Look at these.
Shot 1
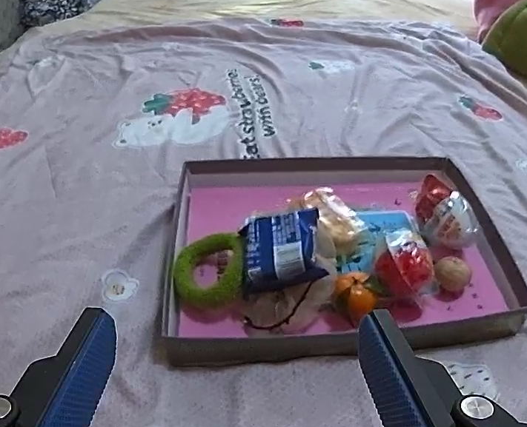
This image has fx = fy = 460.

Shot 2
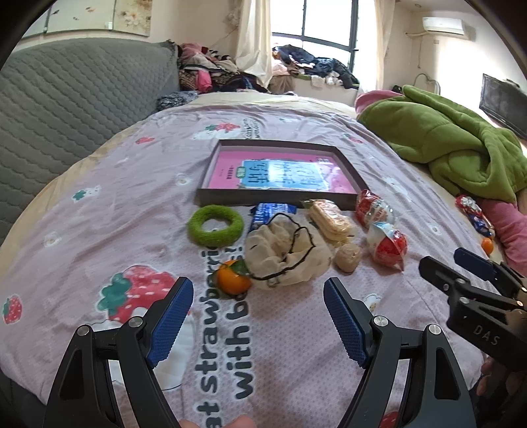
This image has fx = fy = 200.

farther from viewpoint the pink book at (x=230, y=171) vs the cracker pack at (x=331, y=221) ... The pink book.
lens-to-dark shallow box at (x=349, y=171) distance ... 407 mm.
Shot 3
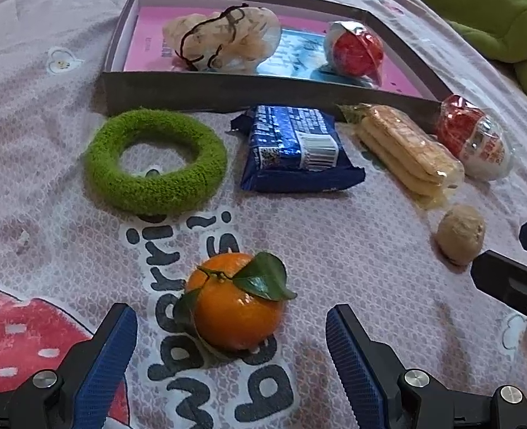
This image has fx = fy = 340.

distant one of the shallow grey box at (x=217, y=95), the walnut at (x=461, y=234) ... The shallow grey box.
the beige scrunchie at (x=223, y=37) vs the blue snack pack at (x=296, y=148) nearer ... The blue snack pack.
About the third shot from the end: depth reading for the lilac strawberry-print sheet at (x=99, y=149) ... 535 mm.
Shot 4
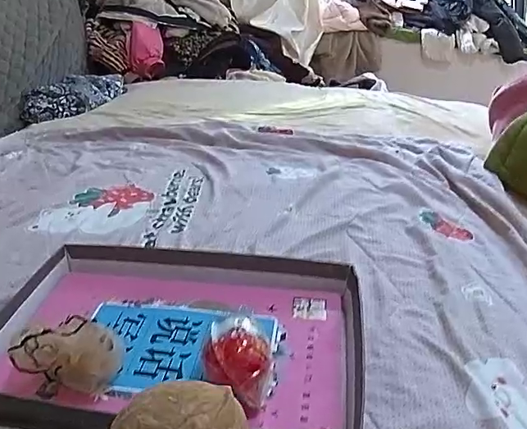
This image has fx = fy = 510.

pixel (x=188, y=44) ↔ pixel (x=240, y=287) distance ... 1647 mm.
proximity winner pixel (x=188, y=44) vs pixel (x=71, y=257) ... Pixel (x=71, y=257).
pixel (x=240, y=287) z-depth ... 480 mm.
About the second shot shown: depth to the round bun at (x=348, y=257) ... 213 mm.
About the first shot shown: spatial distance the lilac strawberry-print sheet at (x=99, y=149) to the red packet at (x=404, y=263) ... 384 mm.
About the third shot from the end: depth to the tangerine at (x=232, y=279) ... 192 mm.
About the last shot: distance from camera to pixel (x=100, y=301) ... 453 mm.
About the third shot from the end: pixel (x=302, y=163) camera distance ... 443 mm.
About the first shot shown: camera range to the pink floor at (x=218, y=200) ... 470 mm.
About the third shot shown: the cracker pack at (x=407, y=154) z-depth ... 201 mm.
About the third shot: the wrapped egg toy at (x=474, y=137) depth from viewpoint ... 225 mm.
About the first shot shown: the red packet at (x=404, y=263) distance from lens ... 343 mm.
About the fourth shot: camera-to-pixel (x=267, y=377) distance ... 334 mm.
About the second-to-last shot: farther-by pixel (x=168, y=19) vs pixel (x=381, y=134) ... 101 mm.
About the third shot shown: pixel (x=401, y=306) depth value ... 147 mm.
